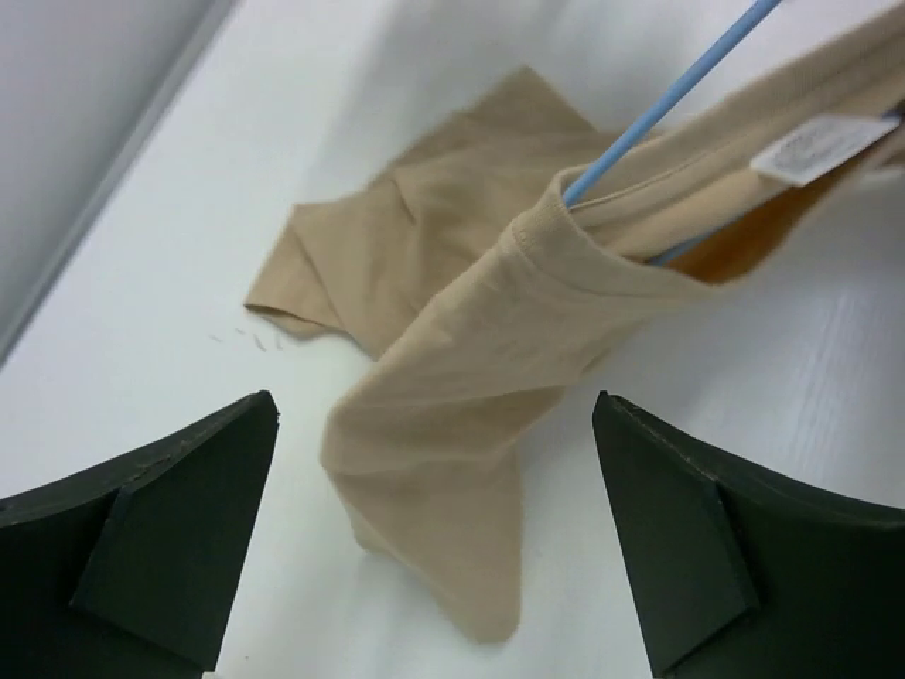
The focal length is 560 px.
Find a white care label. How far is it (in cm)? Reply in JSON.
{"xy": [825, 142], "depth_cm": 19.1}
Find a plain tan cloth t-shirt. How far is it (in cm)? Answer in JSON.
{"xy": [482, 340], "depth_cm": 23.6}
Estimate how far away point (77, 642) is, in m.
0.074
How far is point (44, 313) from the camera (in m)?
0.503
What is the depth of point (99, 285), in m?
0.503
